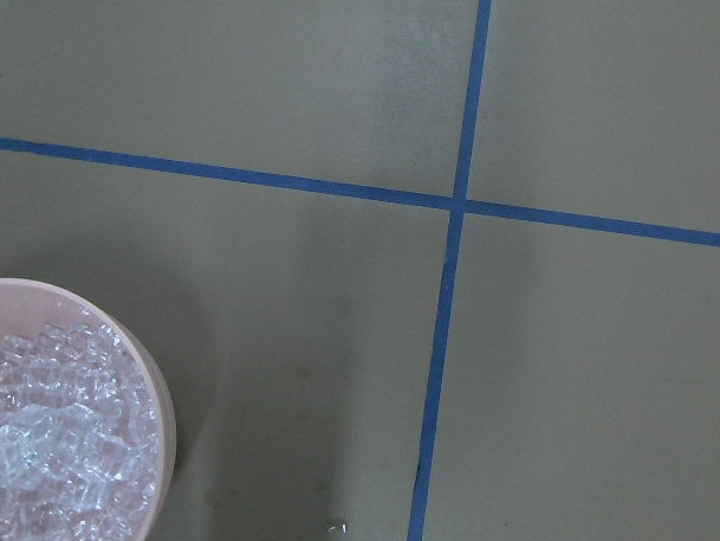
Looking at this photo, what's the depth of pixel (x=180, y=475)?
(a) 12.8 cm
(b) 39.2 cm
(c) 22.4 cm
(b) 39.2 cm
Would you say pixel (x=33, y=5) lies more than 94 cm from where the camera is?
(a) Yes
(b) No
(b) No
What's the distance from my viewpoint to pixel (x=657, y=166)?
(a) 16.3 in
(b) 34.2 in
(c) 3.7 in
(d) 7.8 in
(a) 16.3 in
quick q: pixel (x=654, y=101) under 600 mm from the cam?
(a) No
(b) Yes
(b) Yes
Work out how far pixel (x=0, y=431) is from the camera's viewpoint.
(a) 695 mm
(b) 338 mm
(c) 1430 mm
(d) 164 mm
(b) 338 mm
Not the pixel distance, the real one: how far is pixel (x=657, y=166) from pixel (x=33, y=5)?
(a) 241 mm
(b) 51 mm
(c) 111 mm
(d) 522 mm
(d) 522 mm
